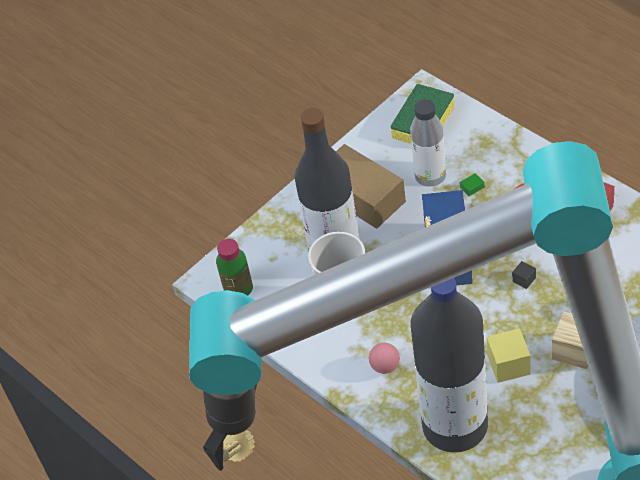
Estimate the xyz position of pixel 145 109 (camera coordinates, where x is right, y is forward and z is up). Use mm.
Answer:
(-433, 3688, 324)

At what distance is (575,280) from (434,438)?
524mm

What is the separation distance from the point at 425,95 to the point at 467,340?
2.136ft

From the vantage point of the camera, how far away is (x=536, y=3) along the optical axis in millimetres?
3765

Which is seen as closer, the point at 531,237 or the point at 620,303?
the point at 531,237

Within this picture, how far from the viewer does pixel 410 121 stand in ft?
7.525

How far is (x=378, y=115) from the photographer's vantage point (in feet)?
7.707

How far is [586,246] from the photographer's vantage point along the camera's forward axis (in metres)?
1.415

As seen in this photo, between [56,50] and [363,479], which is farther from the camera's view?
[56,50]

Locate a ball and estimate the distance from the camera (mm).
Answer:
(384, 358), 2012 mm

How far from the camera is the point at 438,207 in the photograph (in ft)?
6.941

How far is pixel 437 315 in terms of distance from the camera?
69.16 inches

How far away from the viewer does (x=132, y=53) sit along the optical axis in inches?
150.40

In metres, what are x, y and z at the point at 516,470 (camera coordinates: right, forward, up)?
(0.255, 1.927, -0.299)

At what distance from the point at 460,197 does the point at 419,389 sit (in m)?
0.352

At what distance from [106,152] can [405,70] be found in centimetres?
76.1

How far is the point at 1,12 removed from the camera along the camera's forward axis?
3979 mm

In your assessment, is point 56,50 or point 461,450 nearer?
point 461,450
